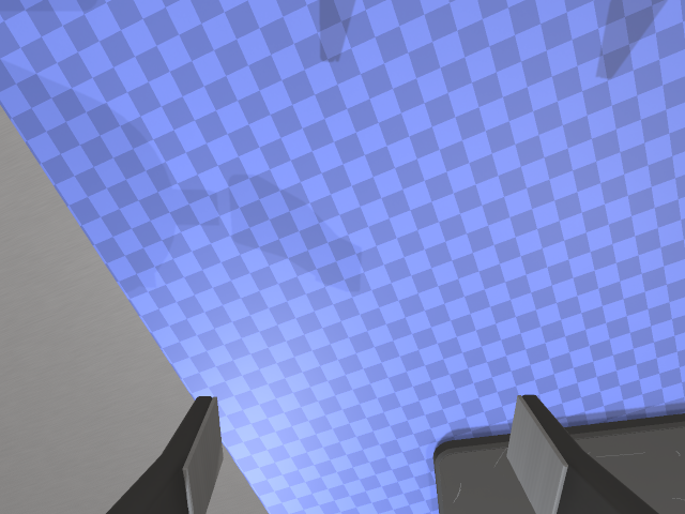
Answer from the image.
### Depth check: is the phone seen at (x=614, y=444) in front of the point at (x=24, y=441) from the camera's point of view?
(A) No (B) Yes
(B)

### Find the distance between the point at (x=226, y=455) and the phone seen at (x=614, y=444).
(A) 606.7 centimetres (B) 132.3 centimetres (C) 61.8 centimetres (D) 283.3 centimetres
(B)

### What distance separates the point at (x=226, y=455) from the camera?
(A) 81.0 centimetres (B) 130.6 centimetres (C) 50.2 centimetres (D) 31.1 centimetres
(B)

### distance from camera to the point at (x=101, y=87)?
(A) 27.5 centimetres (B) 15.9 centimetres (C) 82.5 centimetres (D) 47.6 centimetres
(B)

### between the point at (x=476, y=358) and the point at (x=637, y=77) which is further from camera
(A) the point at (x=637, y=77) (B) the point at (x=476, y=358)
(B)

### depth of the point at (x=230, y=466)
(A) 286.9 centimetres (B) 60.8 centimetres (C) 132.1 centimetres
(C)

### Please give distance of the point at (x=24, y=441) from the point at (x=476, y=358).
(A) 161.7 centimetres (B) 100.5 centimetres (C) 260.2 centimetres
(A)

